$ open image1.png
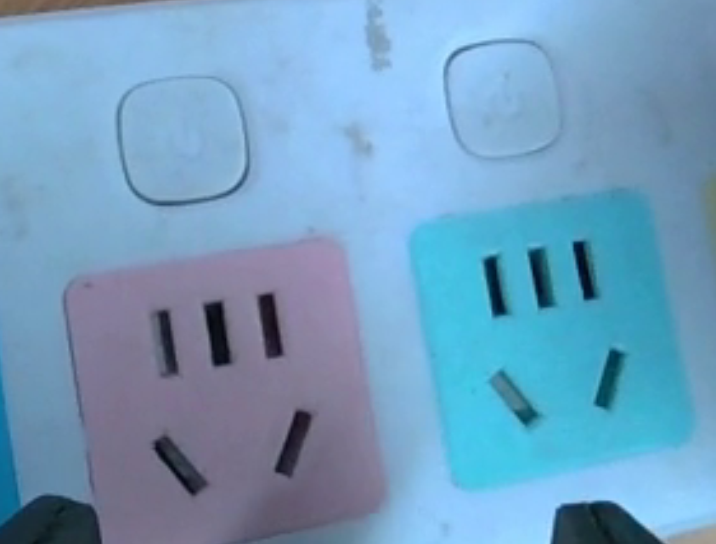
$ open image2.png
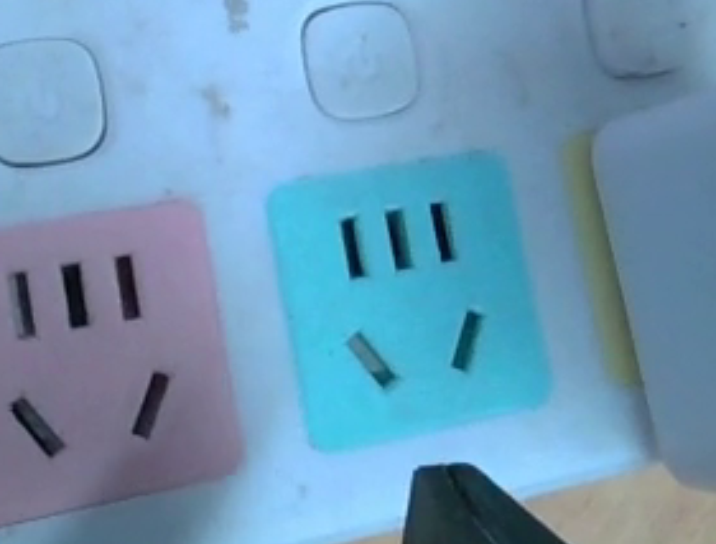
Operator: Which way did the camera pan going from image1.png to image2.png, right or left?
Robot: right
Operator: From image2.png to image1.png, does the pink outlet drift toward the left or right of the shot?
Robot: right
